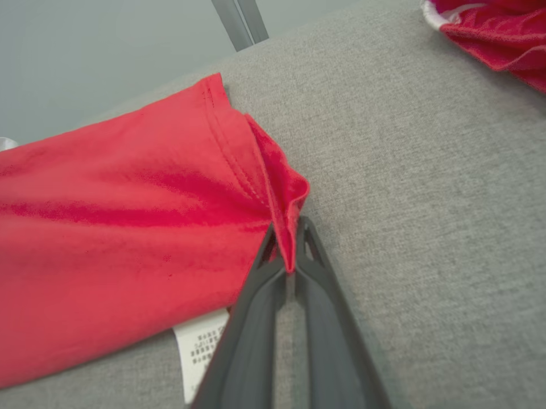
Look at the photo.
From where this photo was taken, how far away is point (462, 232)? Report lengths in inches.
I'd say 4.0in.
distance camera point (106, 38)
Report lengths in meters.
It's 0.547m away.
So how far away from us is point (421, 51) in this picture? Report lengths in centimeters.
That's 17.3cm.
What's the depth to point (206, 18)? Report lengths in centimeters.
Depth: 53.0cm.
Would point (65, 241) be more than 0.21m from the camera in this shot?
no
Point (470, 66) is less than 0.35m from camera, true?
yes
